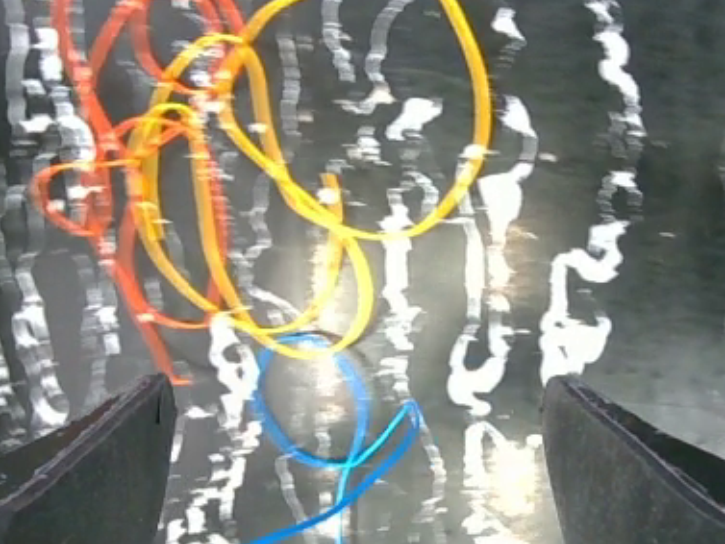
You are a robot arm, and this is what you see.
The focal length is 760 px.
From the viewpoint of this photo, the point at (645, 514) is 9 centimeters away.
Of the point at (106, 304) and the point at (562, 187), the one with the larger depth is the point at (106, 304).
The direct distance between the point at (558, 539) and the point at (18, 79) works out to 38 centimeters.
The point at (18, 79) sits 43 centimeters from the camera.
